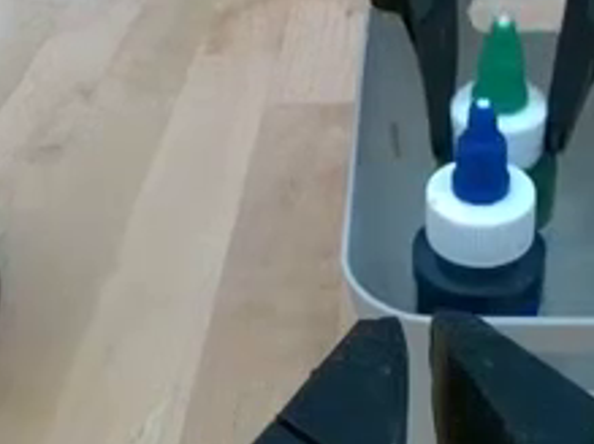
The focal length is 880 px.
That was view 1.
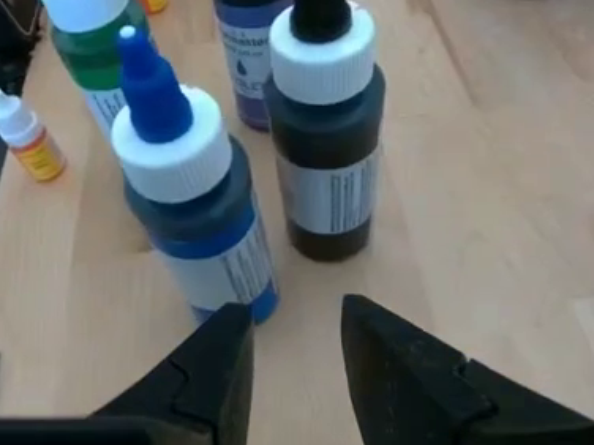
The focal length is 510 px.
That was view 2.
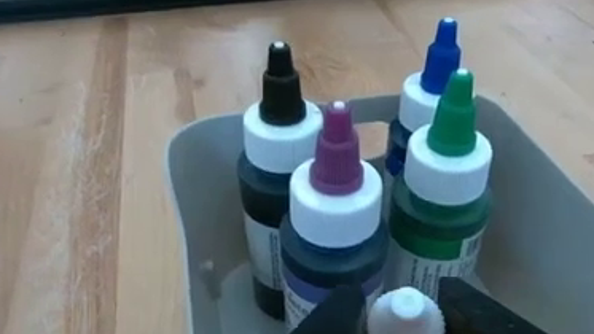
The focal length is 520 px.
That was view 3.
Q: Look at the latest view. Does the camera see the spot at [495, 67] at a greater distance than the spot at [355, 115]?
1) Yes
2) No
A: 1)
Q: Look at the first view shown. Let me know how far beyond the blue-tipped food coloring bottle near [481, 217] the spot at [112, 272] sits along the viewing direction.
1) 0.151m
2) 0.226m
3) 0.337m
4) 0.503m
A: 1)
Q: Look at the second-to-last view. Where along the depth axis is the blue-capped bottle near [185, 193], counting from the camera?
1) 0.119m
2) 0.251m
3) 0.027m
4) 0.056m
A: 1)
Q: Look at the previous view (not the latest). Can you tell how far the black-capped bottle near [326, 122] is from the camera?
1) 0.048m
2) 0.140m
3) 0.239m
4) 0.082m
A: 2)
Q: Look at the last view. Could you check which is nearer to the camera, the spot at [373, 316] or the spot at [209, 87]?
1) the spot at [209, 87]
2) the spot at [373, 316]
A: 2)
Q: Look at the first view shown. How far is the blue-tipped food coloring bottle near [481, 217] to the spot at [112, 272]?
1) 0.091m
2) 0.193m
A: 2)
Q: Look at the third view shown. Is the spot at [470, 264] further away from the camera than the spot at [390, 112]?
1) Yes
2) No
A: 2)
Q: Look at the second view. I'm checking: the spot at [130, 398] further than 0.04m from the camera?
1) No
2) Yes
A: 2)
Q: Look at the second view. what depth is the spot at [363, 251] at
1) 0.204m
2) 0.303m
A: 1)
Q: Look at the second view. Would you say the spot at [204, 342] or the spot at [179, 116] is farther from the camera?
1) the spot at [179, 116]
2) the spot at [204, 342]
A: 1)
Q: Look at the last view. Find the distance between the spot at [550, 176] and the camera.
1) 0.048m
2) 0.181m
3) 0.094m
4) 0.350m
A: 2)
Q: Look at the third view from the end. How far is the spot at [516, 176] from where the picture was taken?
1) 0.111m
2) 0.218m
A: 2)
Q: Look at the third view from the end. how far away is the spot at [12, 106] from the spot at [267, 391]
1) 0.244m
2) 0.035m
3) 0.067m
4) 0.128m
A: 1)
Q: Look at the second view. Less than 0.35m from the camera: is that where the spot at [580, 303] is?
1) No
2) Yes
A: 2)
